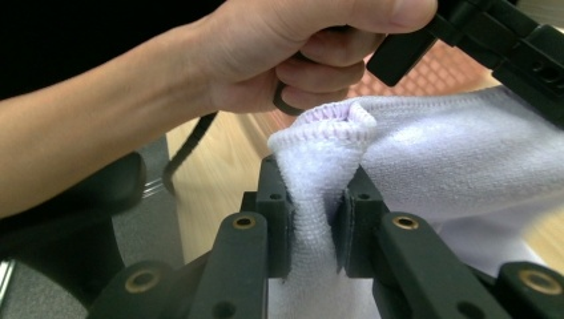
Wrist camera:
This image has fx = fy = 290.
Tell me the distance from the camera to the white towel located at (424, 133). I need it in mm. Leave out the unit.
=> 135
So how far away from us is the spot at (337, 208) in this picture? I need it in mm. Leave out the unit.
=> 87
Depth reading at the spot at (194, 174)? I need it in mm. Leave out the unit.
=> 350
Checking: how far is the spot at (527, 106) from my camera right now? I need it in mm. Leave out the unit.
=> 142
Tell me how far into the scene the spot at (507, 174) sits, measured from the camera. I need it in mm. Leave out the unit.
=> 132
